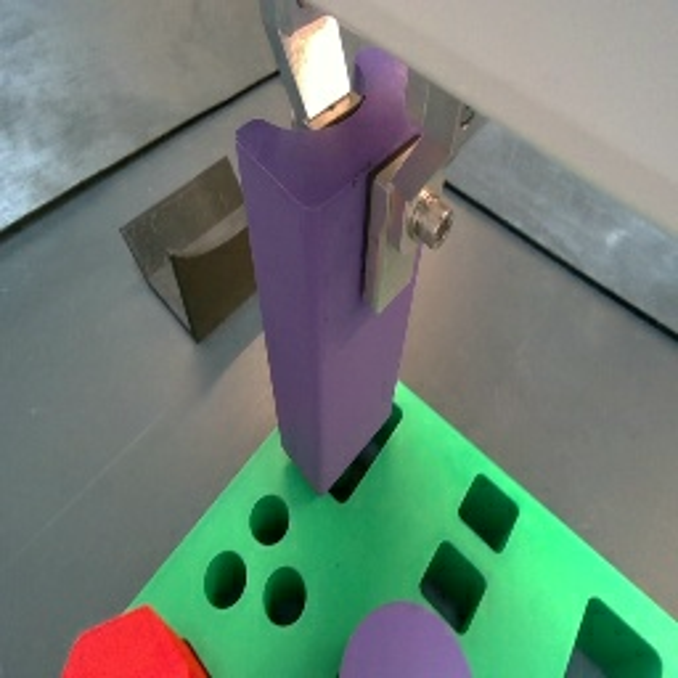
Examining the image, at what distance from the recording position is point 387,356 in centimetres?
20.7

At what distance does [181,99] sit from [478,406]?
43.9cm

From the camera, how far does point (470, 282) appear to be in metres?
0.389

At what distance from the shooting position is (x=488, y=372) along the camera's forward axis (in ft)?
1.112

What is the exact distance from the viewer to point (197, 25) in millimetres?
512

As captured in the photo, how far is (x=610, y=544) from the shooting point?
27.2 cm

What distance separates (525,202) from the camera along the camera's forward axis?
1.352ft

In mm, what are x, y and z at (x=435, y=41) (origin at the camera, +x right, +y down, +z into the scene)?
(17, -37, 67)

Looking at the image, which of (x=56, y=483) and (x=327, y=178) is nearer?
(x=327, y=178)

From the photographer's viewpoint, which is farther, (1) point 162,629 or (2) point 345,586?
(2) point 345,586

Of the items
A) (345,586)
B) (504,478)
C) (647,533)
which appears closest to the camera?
(345,586)

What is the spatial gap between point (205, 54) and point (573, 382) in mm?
501

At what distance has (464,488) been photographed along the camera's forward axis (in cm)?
23.7

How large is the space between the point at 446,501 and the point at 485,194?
28.7 cm

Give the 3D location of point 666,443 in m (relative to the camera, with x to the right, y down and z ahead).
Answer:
(0.251, 0.057, 0.308)

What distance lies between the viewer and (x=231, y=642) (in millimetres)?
199

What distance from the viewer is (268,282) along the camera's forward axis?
159 mm

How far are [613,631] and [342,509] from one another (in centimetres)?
14.7

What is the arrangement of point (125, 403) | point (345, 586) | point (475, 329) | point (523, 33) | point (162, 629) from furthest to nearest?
point (475, 329) > point (125, 403) > point (345, 586) > point (162, 629) > point (523, 33)

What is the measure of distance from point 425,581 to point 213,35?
52.8cm

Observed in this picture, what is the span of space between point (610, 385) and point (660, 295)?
86 millimetres

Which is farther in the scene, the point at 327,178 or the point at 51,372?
the point at 51,372

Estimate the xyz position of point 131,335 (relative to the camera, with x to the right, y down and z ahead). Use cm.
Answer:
(-17.3, -0.4, 35.7)
